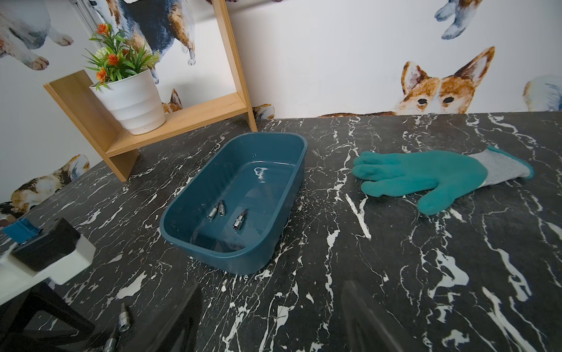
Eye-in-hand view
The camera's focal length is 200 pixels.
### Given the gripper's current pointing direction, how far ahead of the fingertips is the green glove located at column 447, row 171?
7.9 in.

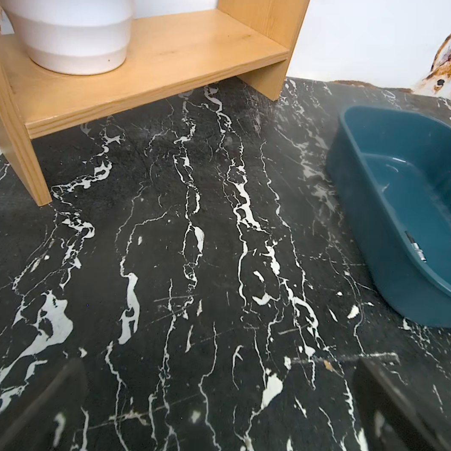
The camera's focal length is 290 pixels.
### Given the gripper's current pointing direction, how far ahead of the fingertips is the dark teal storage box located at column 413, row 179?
11.5 in.

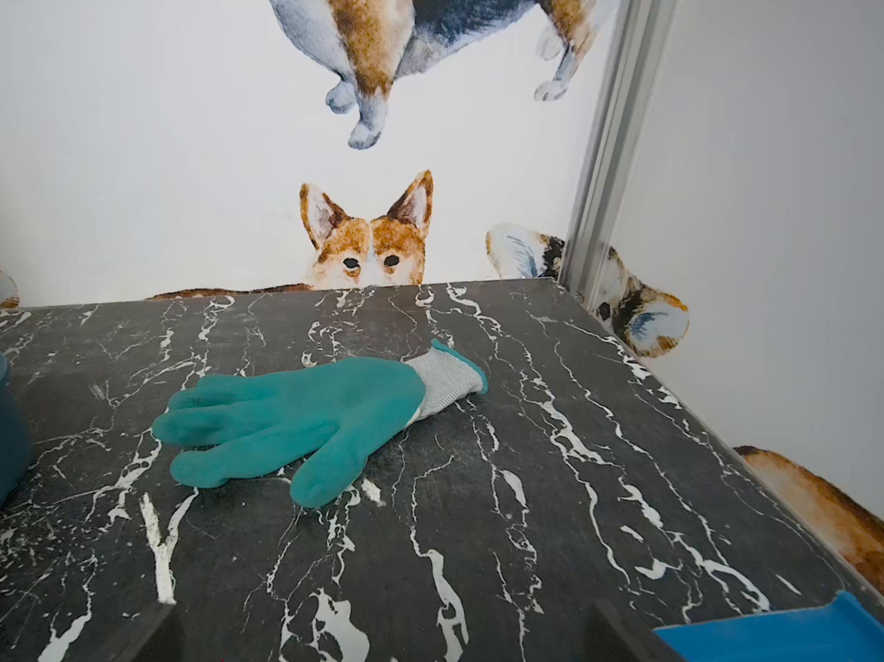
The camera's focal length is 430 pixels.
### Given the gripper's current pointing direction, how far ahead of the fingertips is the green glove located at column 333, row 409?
7.4 in.

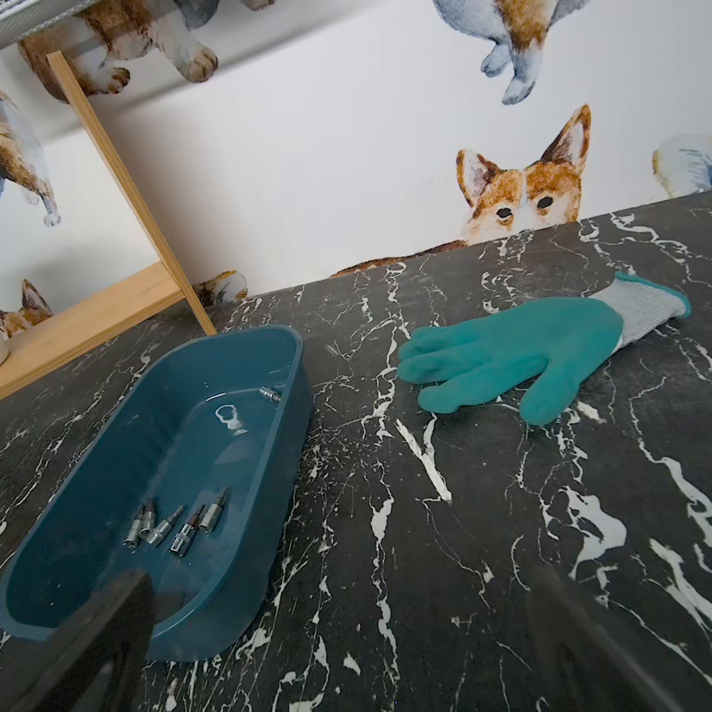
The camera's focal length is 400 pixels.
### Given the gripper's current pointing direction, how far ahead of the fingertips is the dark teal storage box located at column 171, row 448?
9.5 in.

